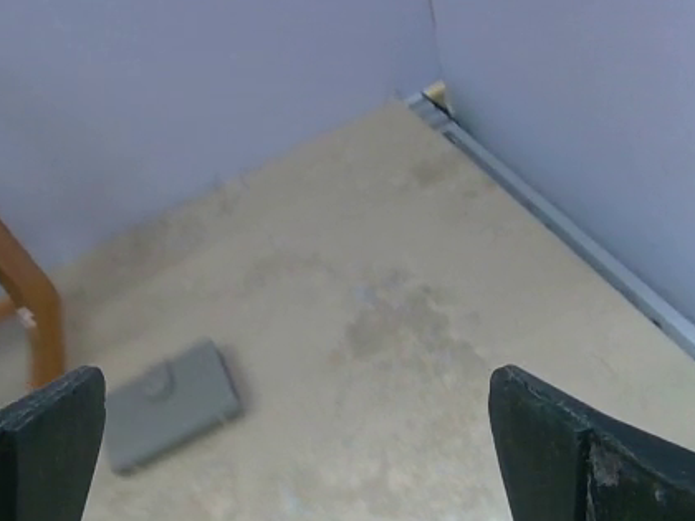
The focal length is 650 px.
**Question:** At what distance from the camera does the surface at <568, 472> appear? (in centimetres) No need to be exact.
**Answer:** about 11 cm

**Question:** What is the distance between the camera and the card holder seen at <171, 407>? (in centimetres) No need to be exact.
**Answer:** about 48 cm

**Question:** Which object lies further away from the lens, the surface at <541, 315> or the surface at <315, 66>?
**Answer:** the surface at <315, 66>

